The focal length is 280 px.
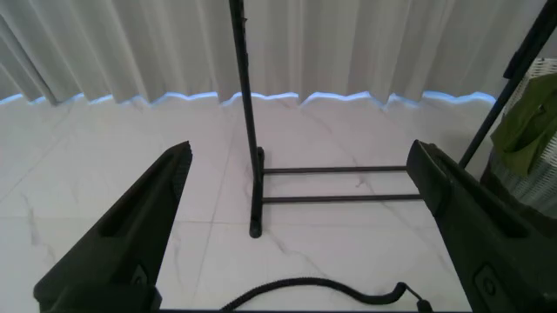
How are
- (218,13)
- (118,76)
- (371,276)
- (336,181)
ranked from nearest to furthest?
(371,276), (336,181), (218,13), (118,76)

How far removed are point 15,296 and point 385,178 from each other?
1.224 m

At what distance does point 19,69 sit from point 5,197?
2.459 ft

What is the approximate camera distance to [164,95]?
1549mm

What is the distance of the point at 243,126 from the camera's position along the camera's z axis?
4.408 feet

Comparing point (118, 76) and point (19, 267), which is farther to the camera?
point (118, 76)

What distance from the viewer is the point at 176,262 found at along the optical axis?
2.799ft

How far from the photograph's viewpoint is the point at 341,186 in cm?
106.5

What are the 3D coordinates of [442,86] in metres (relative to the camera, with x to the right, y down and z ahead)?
(0.852, -0.366, 1.445)

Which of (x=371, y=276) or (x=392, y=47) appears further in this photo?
(x=392, y=47)

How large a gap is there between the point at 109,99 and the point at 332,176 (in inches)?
50.65

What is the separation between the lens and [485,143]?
122.4 cm

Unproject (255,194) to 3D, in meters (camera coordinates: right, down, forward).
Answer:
(-0.077, 0.130, 0.989)

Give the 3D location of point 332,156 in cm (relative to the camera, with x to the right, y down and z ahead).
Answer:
(23.3, -0.2, 118.8)

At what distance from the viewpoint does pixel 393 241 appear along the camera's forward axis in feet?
2.934

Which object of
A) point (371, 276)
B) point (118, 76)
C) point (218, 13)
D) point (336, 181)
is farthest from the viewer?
point (118, 76)

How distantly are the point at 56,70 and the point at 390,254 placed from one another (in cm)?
174.8

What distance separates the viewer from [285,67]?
4.667 feet

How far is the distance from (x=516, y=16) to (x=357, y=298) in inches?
53.36

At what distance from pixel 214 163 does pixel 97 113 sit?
2.532ft

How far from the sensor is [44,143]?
128.0 cm

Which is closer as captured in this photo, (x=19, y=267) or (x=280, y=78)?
(x=19, y=267)

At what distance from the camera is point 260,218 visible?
932 millimetres
